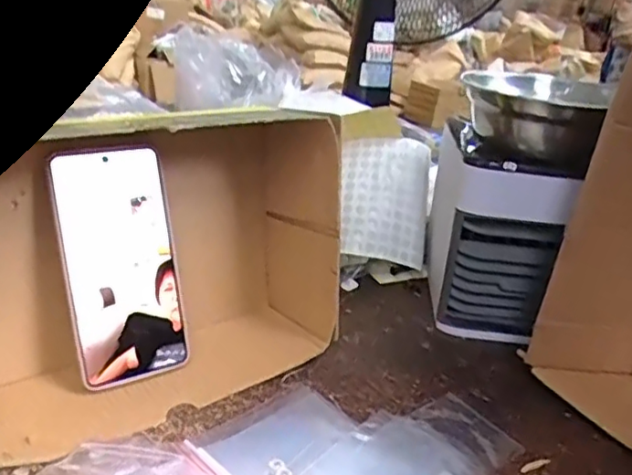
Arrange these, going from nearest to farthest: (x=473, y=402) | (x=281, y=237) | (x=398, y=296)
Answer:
(x=473, y=402) → (x=281, y=237) → (x=398, y=296)

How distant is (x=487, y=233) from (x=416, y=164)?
145 millimetres

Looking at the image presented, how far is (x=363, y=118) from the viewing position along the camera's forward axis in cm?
64.8

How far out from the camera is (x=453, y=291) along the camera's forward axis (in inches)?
21.07

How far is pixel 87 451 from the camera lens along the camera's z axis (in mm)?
381

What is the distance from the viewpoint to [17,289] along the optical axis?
42.7 centimetres

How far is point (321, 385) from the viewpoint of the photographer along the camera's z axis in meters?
0.46

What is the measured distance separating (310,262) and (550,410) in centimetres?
21.6

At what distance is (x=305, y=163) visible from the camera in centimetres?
47.4

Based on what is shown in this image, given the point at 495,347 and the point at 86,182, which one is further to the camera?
the point at 495,347

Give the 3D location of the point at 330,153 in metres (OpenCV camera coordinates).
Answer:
(0.010, -0.062, 0.447)

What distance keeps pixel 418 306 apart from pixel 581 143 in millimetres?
208

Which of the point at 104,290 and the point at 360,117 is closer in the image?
the point at 104,290

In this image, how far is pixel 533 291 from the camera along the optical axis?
1.724ft

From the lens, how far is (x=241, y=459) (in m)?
0.38

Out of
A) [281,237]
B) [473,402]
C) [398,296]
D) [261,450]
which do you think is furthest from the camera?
[398,296]

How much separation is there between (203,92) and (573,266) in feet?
2.16

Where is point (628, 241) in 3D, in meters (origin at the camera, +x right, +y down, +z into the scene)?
(0.230, 0.003, 0.447)

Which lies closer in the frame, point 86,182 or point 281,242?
point 86,182

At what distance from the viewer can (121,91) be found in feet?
2.67

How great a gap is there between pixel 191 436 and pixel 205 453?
2.6 centimetres

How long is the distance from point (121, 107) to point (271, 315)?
0.44 m

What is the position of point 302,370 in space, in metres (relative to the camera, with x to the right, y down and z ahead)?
(-0.010, 0.104, 0.477)
